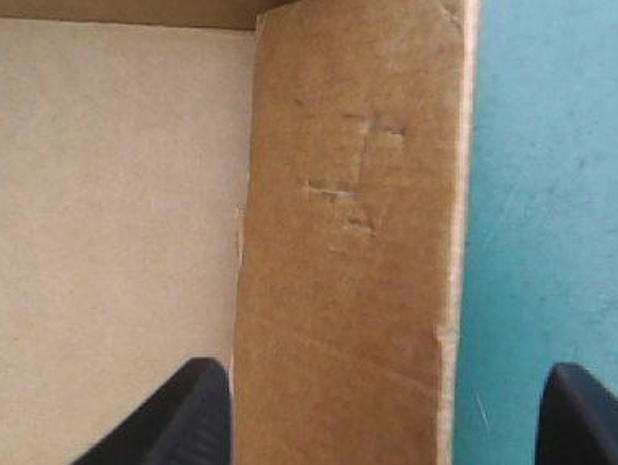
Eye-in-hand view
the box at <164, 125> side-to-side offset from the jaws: left: 71mm
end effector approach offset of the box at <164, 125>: 154mm
